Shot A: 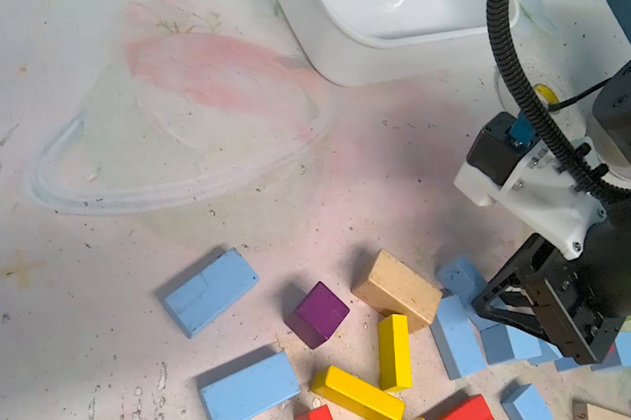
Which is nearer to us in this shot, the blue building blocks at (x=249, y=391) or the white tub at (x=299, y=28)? blue building blocks
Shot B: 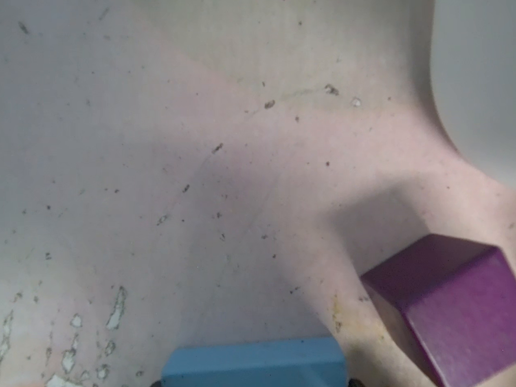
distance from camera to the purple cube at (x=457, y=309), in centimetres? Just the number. 7.1
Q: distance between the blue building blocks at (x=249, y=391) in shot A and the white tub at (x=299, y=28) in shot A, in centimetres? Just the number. 30.4
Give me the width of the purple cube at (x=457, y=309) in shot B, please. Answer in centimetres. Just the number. 3.0
